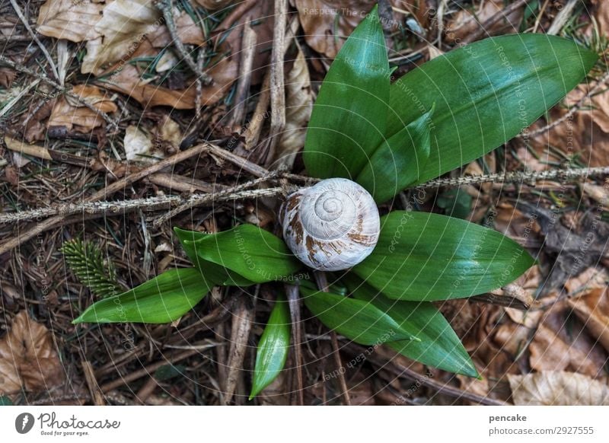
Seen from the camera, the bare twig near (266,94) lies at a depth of 26.4 cm.
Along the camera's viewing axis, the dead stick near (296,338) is 25.4 cm out.
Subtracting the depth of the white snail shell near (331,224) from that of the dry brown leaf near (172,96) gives 3.7 cm.
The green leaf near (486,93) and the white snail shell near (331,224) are 8.1 cm apart.
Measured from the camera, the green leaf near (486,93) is 24.3 cm away.
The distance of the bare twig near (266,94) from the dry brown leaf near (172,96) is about 4.0 cm.
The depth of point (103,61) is 26.5 cm.
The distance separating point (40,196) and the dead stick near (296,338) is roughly 12.3 cm.
